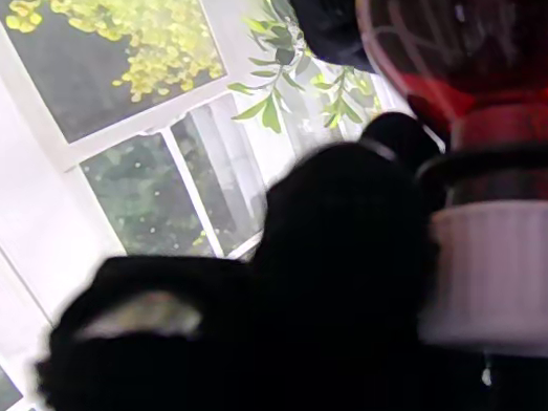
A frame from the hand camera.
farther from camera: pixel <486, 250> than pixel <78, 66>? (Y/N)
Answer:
N
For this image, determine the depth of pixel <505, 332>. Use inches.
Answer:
2.4
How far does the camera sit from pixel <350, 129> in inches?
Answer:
32.2
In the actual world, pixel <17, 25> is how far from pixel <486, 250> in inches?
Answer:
20.1
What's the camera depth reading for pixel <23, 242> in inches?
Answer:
20.3
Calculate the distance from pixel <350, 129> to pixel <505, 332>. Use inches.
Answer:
30.4
